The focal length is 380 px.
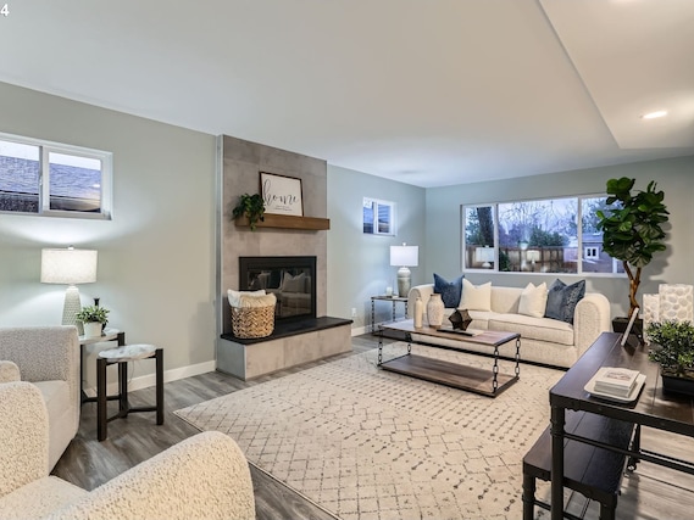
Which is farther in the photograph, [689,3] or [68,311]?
[68,311]

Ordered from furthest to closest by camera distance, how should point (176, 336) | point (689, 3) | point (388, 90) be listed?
point (176, 336) → point (388, 90) → point (689, 3)

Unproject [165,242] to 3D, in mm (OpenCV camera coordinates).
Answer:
(-1783, -168, 3714)

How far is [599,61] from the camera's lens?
2.30 metres

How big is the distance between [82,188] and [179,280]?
1172 mm

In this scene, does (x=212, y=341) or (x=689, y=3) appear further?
(x=212, y=341)

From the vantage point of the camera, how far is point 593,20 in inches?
74.7

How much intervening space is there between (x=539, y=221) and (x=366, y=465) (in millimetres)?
5111

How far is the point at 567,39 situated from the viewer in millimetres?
2088

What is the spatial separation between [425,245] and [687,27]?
17.4 feet

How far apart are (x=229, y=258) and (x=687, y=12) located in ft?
12.9

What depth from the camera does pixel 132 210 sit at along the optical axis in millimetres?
3484

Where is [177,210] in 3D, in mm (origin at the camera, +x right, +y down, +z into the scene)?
(-1704, -503, 3807)

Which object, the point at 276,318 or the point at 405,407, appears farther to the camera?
the point at 276,318

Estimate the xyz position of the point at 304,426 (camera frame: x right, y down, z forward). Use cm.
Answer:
(-31, 121, 275)

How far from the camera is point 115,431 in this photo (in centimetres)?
268

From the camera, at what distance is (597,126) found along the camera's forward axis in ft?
12.2

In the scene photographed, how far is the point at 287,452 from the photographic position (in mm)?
2405

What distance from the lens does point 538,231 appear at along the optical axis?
6.02m

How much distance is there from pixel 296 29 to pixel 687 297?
9.29ft

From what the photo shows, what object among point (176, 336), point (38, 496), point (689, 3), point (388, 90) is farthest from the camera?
point (176, 336)

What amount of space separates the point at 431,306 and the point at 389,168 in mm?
2435

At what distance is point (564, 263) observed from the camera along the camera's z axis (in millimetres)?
5757
